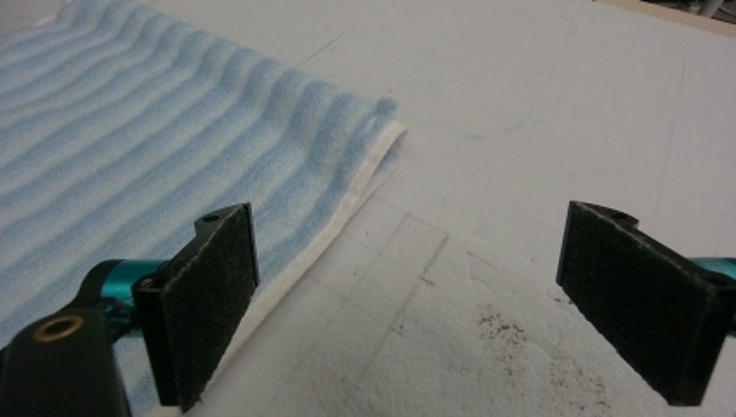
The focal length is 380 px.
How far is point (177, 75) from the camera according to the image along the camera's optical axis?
0.226 metres

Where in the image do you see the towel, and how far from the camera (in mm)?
(131, 112), 206 mm

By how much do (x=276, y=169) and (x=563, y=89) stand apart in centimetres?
17.5

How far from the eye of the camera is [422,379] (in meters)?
0.128

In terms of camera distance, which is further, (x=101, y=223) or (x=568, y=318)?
(x=101, y=223)

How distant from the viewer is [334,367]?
0.425ft

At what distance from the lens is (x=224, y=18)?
26.8cm

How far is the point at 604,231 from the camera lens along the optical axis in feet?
0.267

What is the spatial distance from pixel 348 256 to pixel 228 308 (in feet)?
0.242

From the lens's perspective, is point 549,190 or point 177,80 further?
point 177,80

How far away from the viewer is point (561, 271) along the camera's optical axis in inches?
3.83

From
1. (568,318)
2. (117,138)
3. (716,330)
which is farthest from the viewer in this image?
(117,138)

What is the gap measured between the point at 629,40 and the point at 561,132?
0.121 m

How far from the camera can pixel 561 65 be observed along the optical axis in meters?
0.239

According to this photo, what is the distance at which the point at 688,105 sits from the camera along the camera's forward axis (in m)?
0.218

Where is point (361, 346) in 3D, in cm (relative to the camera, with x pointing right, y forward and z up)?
(-0.2, 13.4, -4.9)

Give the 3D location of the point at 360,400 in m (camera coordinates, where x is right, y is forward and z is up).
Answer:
(-0.002, 0.124, -0.063)
